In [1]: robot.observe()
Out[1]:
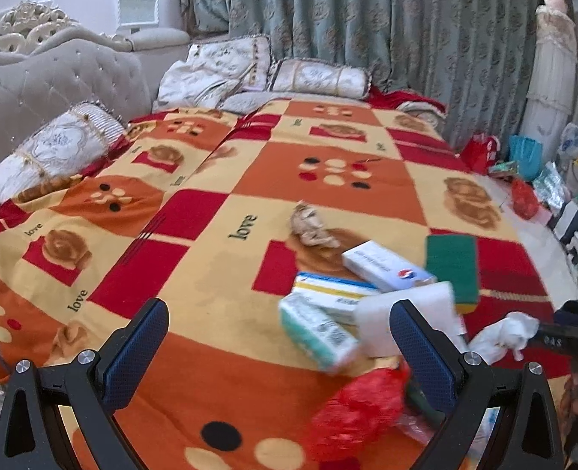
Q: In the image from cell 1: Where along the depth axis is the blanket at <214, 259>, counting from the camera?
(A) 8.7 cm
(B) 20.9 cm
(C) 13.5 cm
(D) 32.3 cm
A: D
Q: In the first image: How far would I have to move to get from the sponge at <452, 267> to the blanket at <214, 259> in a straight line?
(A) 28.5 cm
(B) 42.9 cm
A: A
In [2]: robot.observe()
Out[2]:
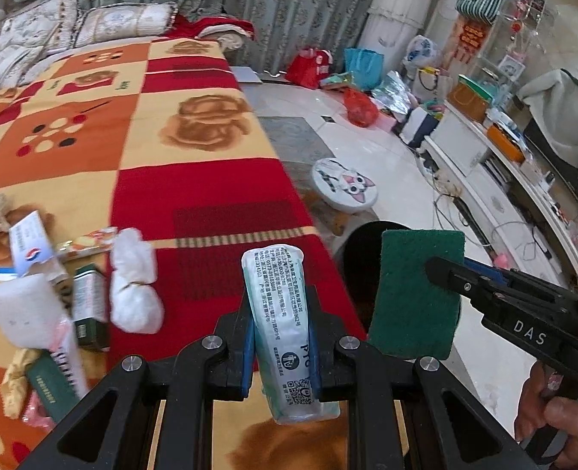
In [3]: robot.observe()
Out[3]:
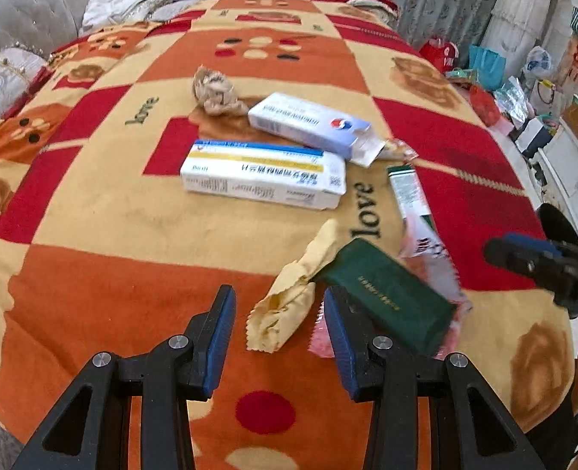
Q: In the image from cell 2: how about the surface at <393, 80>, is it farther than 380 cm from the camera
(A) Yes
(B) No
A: B
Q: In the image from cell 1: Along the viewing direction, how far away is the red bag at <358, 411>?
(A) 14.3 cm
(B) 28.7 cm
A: A
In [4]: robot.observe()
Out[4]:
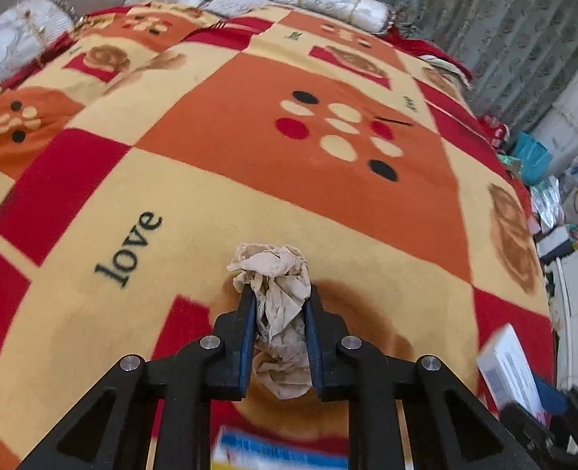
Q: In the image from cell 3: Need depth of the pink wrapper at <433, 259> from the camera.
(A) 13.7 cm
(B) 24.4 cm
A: A
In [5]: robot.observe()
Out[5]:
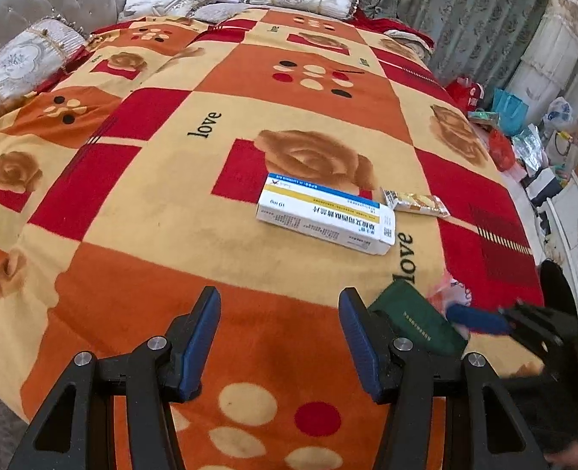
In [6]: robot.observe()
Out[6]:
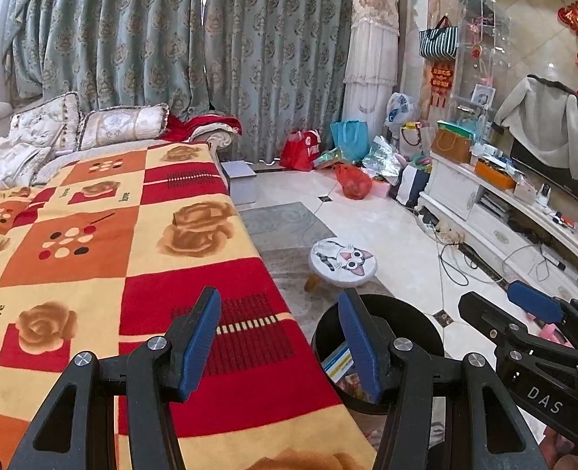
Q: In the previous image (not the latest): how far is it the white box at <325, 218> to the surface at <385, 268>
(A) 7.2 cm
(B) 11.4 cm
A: A
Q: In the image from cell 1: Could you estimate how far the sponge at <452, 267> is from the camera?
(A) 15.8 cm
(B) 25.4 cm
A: B
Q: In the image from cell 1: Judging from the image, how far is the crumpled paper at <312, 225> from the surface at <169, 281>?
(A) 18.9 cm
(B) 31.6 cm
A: A
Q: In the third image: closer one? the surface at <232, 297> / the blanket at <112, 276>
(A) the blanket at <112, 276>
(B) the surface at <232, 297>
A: B
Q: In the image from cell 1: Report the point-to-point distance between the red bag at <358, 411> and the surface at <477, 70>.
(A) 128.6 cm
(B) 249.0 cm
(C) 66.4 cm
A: B
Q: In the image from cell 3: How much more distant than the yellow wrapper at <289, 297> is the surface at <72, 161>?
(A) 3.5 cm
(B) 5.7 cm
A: B
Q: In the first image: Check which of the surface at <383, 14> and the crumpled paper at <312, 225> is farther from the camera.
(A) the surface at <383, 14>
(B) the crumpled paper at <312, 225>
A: A
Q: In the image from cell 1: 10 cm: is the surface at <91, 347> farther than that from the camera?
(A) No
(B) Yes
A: B
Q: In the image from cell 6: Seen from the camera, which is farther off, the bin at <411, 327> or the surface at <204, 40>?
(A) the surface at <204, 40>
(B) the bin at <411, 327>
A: A
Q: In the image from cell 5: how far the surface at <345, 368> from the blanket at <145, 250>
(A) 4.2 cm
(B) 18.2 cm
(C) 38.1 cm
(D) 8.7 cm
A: B
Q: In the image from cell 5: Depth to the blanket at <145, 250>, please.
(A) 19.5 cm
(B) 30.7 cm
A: A
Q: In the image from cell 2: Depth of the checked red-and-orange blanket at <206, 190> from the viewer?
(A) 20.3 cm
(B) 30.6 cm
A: B
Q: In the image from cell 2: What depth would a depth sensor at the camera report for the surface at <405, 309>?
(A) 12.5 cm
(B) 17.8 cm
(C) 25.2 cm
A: B
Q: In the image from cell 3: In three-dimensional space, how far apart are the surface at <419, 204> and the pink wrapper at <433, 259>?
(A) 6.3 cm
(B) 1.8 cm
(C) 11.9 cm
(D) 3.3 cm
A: A
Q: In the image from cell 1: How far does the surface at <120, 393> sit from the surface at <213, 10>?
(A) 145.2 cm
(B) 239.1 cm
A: B
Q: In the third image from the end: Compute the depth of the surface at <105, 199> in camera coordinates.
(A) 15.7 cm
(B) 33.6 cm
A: A
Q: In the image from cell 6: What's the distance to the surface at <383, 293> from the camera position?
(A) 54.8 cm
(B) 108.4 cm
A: B
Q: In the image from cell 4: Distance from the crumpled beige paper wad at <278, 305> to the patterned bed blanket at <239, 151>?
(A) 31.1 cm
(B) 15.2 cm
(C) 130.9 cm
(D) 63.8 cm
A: B
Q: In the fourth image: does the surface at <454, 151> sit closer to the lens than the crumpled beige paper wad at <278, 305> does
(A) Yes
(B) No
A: B
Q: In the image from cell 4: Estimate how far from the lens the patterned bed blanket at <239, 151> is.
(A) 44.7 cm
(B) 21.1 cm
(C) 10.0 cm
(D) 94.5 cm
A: B
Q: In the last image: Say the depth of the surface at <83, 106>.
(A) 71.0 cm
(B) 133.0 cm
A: B
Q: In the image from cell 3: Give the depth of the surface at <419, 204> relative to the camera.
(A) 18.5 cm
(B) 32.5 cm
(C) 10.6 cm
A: A
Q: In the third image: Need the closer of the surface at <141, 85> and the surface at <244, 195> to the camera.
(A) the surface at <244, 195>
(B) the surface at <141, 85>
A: A
